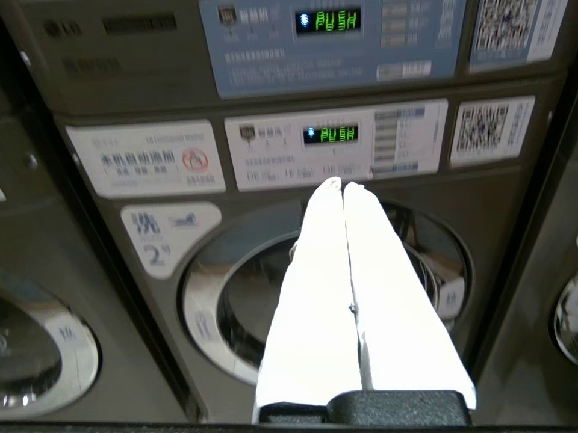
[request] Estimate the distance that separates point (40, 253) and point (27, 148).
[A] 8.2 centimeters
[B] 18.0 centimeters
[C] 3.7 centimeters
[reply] [B]
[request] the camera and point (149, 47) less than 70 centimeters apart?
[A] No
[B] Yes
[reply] [B]
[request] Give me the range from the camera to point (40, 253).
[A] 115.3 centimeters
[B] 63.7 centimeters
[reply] [B]
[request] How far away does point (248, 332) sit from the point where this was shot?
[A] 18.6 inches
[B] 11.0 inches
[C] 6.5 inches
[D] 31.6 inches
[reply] [D]
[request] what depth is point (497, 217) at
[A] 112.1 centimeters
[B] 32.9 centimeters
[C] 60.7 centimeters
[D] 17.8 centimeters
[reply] [C]
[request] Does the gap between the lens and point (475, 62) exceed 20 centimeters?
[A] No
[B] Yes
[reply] [B]
